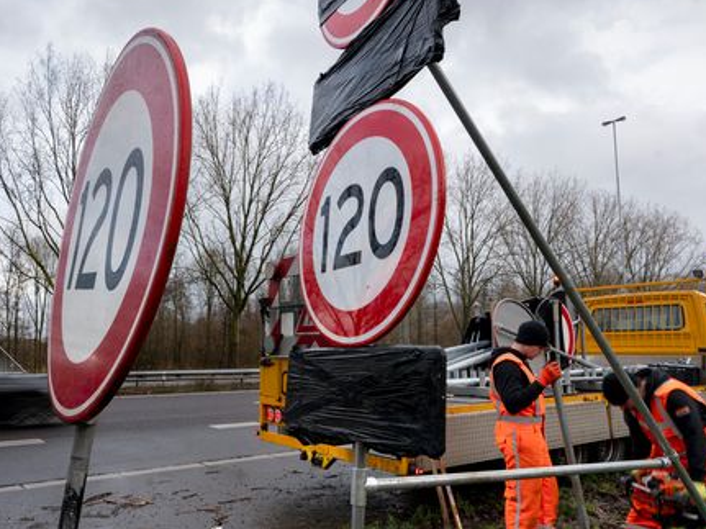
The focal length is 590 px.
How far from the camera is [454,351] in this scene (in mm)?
7541

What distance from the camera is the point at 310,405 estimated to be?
181 cm

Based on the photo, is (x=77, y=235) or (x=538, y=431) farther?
(x=538, y=431)

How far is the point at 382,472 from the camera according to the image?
508 centimetres

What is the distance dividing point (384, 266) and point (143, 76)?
0.72 meters

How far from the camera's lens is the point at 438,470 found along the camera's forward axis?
4.83 metres

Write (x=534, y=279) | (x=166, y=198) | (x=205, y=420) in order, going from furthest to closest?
(x=534, y=279), (x=205, y=420), (x=166, y=198)

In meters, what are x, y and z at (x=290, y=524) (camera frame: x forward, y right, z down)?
(4.89, -0.53, 2.20)

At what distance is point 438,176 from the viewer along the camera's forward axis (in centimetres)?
147

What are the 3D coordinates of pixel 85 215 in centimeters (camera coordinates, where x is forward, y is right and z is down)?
(135, -64, -12)

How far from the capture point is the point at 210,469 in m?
6.78

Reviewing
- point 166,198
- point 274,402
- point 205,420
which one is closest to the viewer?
point 166,198

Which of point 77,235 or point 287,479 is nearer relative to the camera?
point 77,235

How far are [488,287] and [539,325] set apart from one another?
2900 cm

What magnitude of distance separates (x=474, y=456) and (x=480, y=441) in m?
0.14

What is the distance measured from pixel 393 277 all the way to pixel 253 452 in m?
6.98

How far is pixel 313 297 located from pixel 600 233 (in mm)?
37185

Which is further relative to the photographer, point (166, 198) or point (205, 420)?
point (205, 420)

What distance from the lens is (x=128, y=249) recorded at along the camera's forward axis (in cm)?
109

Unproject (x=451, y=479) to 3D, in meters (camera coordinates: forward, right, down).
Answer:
(2.04, 0.32, 0.73)

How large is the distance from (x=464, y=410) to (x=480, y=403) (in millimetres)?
324

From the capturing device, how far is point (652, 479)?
400 cm

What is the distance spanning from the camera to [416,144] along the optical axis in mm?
1560
